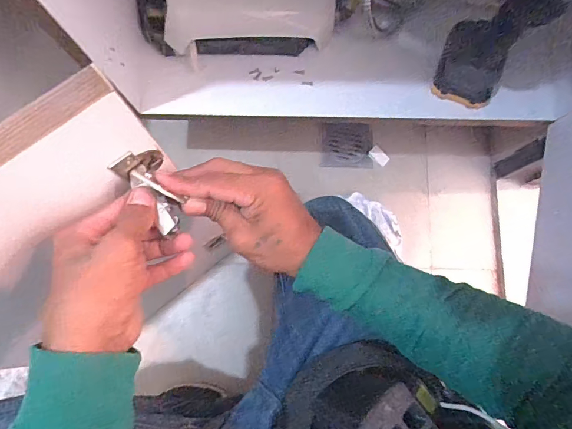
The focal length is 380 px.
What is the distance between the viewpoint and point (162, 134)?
74.9 cm

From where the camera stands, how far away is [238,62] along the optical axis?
22.15 inches

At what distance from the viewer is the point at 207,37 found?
0.532 m

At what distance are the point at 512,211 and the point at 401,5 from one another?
1.452ft

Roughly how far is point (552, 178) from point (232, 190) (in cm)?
49.0

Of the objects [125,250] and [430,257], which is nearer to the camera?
[125,250]

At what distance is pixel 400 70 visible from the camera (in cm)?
56.4

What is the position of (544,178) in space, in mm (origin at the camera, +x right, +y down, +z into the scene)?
(380, -53, 563)

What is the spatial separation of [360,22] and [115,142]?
15.90 inches

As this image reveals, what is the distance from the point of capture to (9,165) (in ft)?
0.825

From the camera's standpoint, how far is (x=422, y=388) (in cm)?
34.3

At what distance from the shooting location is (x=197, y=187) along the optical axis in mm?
316

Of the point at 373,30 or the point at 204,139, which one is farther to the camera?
the point at 204,139

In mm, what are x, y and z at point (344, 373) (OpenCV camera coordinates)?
(56, 153, 369)

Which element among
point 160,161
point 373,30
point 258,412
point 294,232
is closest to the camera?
point 294,232

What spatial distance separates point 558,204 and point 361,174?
0.349 m

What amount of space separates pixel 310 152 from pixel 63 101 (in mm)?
557

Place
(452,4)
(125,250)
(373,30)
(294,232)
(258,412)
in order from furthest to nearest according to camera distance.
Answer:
(373,30)
(452,4)
(258,412)
(294,232)
(125,250)

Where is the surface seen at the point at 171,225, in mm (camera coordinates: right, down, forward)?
(-97, 9, 323)

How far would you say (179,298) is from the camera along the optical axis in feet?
2.307

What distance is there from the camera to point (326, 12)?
546mm

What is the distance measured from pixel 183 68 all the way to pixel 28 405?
456 millimetres
